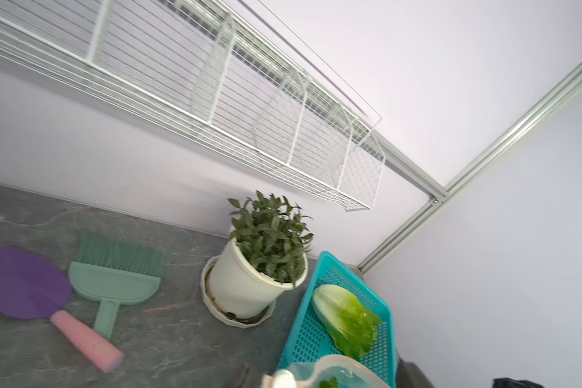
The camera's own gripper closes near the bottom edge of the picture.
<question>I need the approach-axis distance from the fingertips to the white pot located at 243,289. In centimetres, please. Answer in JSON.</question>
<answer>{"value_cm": 30.7}</answer>
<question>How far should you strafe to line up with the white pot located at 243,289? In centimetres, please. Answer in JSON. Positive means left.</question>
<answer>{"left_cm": 13.6}</answer>
